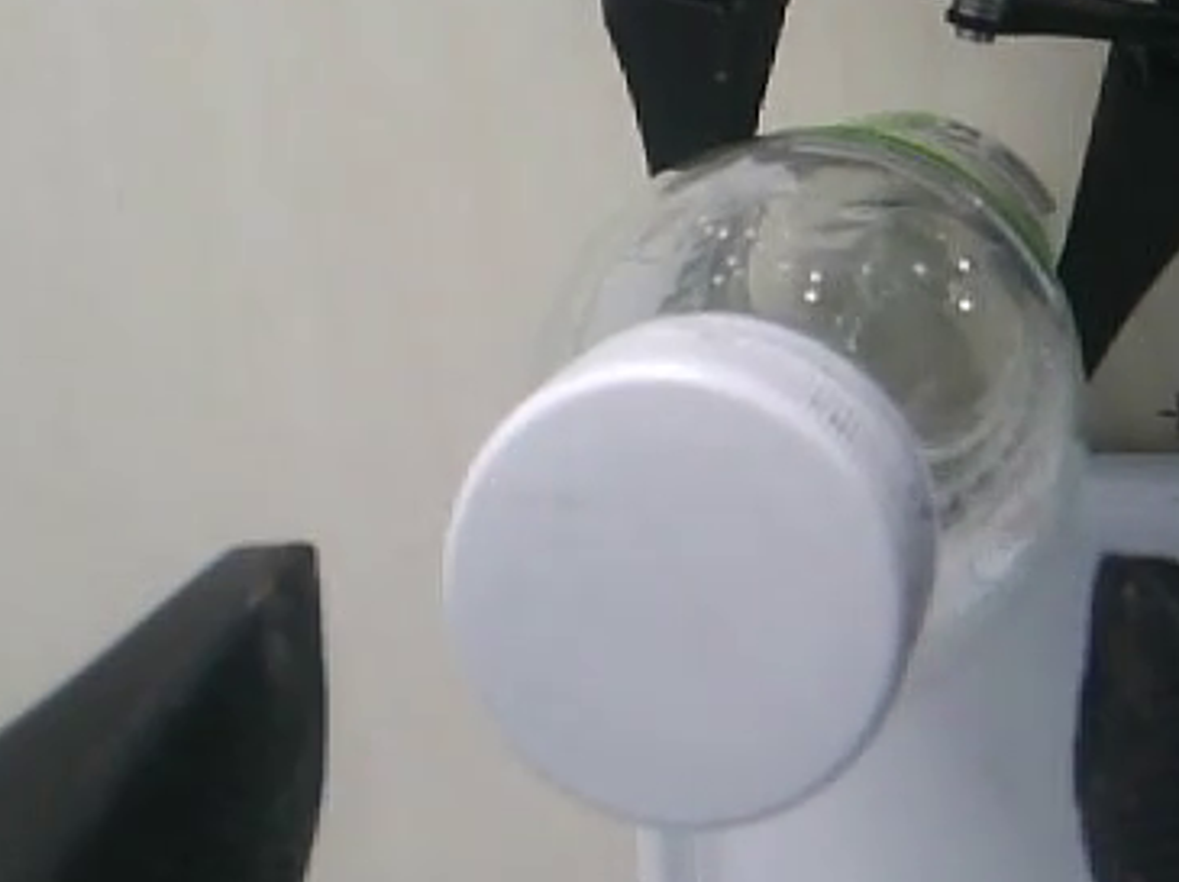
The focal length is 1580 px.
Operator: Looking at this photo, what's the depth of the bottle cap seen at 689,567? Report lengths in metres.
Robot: 0.123 m
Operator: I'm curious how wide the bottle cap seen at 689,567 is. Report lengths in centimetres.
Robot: 3.8 cm
